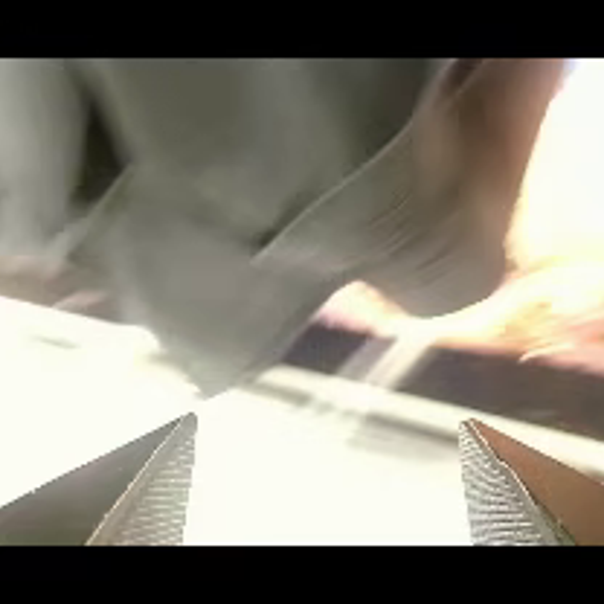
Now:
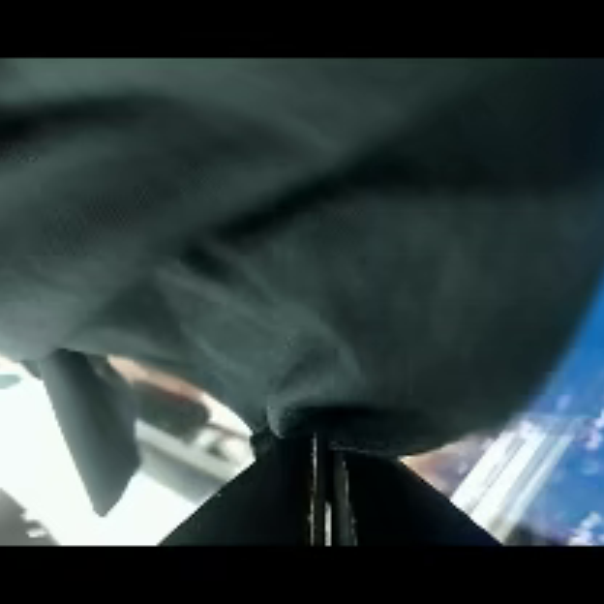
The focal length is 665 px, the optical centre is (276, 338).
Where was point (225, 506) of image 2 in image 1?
on the gripper
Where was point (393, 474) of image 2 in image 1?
on the gripper
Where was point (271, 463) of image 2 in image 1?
on the gripper
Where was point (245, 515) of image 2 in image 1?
on the gripper
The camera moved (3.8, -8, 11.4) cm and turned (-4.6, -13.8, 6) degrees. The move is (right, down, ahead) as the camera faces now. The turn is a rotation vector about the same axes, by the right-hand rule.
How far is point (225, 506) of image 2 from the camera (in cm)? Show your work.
Match in image 1: it moves with the camera, so can't triangulate
Depth by eye ~ 11.4 cm
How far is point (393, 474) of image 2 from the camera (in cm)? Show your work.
Match in image 1: it moves with the camera, so can't triangulate
Depth by eye ~ 12.9 cm
